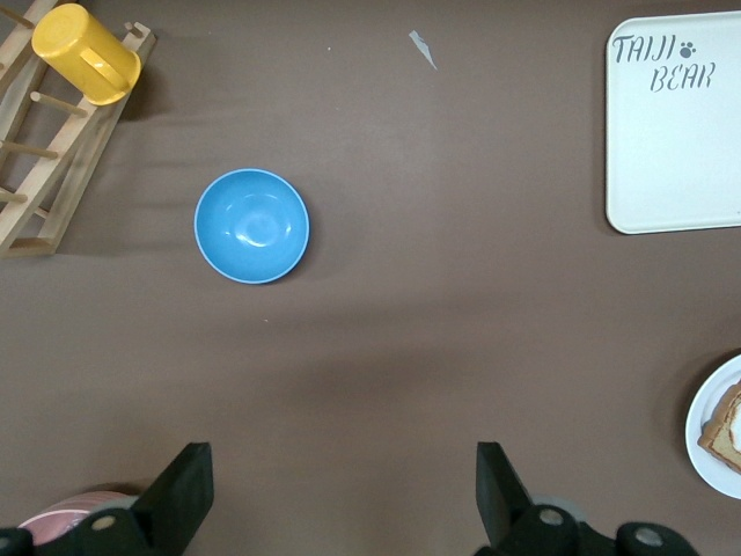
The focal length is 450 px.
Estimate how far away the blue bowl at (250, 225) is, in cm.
53.3
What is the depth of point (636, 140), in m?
0.575
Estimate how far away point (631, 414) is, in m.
0.631
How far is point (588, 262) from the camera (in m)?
0.596
